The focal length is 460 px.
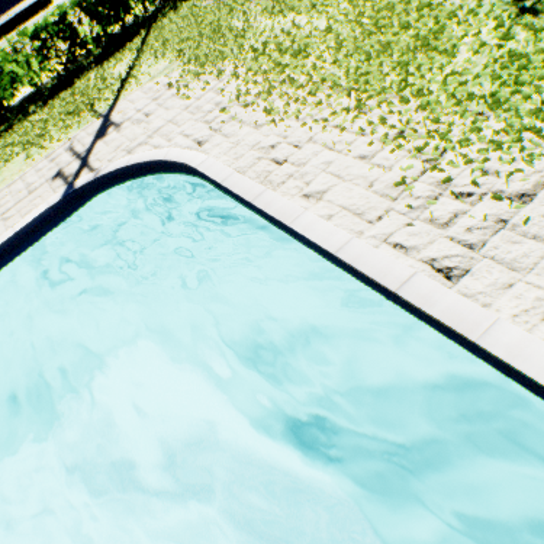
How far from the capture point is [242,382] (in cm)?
804

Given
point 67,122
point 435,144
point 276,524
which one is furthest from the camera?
point 67,122

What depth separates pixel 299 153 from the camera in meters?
6.75

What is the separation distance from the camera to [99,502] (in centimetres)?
753

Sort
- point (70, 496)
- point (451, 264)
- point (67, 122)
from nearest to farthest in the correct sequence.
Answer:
1. point (451, 264)
2. point (70, 496)
3. point (67, 122)

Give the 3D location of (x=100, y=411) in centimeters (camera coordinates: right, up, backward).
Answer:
(-333, -268, -881)

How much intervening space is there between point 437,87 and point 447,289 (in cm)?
344

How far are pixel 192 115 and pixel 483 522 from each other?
7.70m

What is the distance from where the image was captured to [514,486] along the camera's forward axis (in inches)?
228

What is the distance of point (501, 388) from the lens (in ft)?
14.8

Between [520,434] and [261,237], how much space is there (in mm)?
4140

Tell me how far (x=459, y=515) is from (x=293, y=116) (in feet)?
18.9

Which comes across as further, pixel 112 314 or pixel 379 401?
pixel 112 314

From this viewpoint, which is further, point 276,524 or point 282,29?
point 282,29

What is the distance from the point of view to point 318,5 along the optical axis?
9834mm

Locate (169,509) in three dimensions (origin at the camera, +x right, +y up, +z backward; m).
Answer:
(-1.57, -3.52, -7.03)

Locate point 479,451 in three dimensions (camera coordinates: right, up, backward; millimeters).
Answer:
(2421, -2122, -6137)

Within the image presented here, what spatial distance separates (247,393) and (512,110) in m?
5.48

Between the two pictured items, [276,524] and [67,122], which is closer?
[276,524]

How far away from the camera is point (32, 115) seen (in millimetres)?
12897

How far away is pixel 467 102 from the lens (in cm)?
614

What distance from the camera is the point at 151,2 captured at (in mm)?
15029

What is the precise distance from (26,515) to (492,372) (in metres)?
7.81
